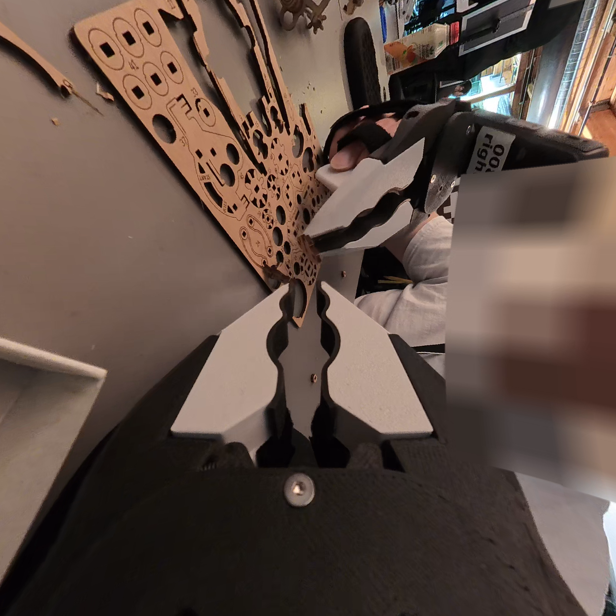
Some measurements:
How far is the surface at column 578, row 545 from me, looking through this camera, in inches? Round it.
Approximately 9 inches.

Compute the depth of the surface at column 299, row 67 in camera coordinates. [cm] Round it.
Approximately 22 centimeters.

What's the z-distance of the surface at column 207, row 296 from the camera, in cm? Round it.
Approximately 13 centimeters.

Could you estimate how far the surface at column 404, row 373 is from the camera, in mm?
Approximately 79 millimeters.

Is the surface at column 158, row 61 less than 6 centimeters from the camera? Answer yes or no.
No.

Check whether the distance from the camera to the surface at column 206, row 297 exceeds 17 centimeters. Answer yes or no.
No.

